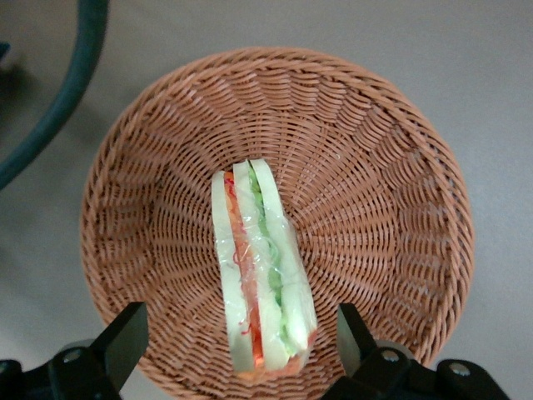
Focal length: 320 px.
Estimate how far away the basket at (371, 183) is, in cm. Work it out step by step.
Physical span ≈ 28.8 cm
Edges: (81, 223), (470, 223)
Span in the image = 470 − 81 = 389 px
Depth = focal length × physical span ÷ span in the image = 320 × 28.8 ÷ 389 = 23.7 cm
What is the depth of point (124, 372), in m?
0.125
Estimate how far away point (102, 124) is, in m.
0.296
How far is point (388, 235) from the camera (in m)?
0.267
